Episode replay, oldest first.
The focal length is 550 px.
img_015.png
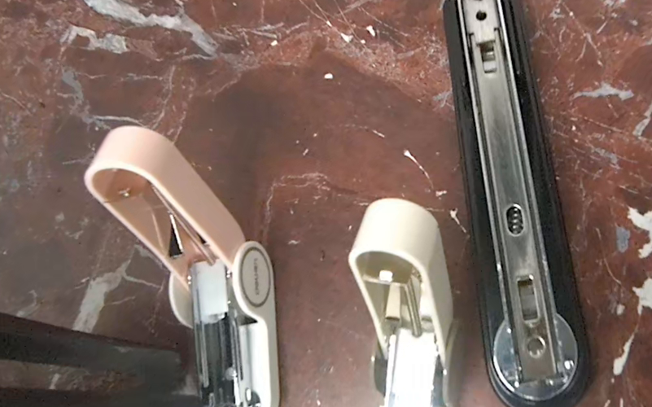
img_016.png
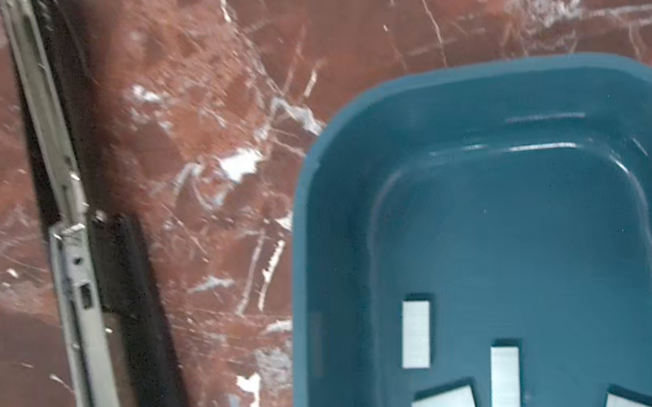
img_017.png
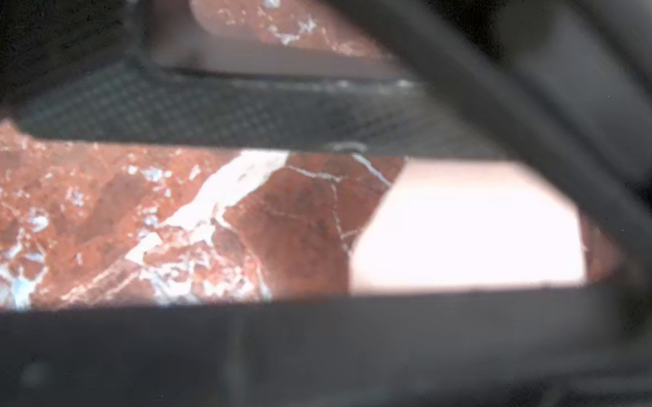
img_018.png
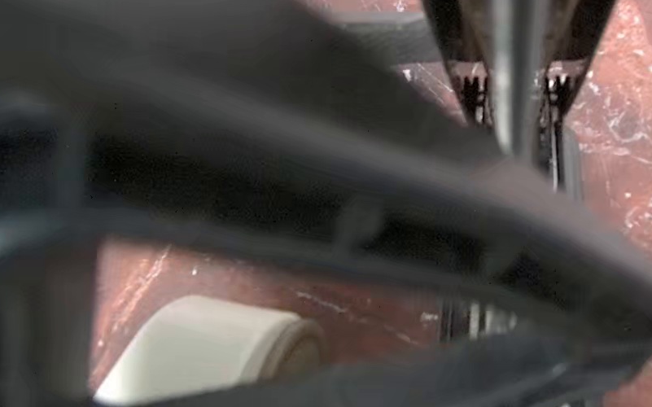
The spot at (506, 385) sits 2.3 in from the camera.
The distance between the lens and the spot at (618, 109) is 5.5 in.
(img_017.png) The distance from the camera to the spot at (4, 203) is 6.0 in.
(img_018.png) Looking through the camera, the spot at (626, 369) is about 2.3 in away.
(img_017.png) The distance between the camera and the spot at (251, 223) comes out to 5.1 in.
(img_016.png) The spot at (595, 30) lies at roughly 10.2 in from the camera.
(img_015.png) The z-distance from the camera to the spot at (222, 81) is 10.2 in.
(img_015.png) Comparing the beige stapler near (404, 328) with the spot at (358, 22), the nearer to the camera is the beige stapler near (404, 328).
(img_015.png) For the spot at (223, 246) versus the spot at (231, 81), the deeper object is the spot at (231, 81).
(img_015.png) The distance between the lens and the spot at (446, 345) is 7.3 in.
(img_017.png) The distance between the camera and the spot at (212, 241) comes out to 5.2 in.
